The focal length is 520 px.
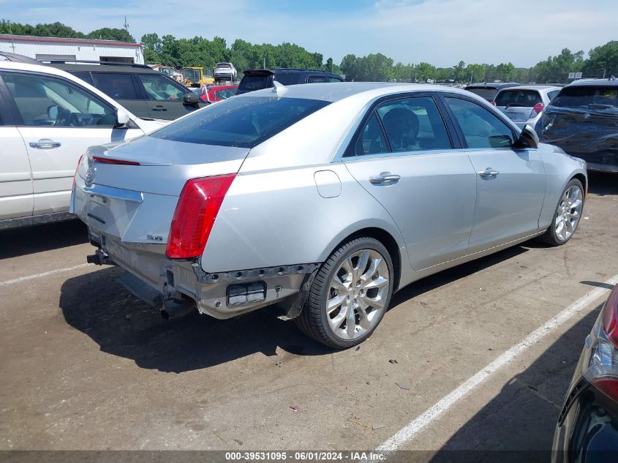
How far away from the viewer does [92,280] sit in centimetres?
468

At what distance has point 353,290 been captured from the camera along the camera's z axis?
3473 millimetres

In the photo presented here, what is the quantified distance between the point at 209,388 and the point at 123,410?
49 cm

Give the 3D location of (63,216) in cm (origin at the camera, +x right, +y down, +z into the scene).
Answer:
(-254, -16, 539)

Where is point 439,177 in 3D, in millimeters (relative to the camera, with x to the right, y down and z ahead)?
(964, -401, 3863)

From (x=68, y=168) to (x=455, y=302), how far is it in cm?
402

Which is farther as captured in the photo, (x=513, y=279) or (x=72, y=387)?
(x=513, y=279)

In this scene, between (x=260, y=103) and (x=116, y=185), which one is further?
(x=260, y=103)

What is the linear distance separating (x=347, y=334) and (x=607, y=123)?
6.82 meters

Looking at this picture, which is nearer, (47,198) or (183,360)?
(183,360)

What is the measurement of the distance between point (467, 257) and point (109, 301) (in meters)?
2.98

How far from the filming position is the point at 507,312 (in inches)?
163

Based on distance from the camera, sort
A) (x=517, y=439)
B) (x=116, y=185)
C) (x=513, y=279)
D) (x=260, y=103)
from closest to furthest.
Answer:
(x=517, y=439), (x=116, y=185), (x=260, y=103), (x=513, y=279)

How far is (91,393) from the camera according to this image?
3047 millimetres

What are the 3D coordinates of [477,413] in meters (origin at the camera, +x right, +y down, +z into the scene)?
(0.94, 1.01, 2.91)

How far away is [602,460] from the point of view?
5.35ft

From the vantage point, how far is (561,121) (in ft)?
28.6

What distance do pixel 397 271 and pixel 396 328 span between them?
434mm

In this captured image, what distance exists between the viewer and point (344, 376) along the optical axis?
10.7ft

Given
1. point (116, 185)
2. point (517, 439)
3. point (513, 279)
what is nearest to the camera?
point (517, 439)

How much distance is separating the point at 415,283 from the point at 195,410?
250 centimetres

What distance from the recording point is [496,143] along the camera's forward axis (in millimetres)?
4582

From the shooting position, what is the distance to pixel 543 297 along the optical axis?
174 inches
